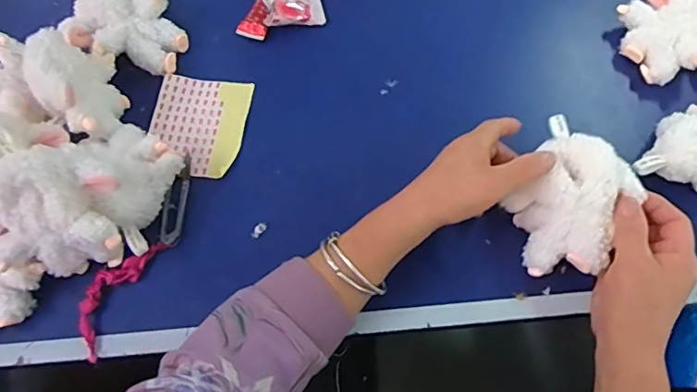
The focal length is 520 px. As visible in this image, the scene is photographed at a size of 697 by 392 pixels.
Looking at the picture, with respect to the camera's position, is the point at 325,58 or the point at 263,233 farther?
the point at 325,58

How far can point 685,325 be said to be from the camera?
703mm

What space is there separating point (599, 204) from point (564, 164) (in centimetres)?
4.8

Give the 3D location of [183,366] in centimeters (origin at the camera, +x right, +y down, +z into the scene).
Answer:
(-12.3, 12.7, 38.8)

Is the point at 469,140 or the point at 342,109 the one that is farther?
the point at 342,109

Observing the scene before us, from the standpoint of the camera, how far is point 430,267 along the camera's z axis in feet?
1.578

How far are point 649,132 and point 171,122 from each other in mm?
504

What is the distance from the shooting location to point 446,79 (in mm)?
585

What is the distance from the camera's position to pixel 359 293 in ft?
1.442

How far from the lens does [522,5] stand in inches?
25.19

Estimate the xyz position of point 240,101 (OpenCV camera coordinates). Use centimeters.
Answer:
(-11.8, -10.4, 57.4)

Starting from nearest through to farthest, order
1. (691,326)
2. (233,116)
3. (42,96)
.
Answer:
(42,96) < (233,116) < (691,326)

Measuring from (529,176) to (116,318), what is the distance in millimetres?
384

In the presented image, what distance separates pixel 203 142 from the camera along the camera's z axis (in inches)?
21.74

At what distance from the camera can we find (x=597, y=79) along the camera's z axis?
1.912 ft

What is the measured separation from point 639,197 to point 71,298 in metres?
0.510

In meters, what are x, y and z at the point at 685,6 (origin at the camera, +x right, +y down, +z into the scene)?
(0.369, -0.208, 0.572)

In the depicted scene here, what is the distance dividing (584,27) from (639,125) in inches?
5.73

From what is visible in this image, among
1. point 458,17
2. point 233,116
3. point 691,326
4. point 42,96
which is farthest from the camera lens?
point 691,326

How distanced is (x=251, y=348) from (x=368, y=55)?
0.355 metres

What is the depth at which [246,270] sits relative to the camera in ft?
1.622

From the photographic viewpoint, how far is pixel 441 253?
486mm

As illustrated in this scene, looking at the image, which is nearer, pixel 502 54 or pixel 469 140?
pixel 469 140
